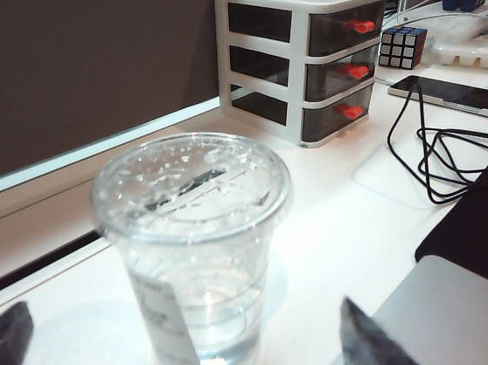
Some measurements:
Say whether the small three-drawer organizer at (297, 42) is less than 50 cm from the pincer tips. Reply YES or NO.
YES

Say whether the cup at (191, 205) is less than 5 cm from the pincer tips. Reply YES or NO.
NO

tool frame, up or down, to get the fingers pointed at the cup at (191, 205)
down

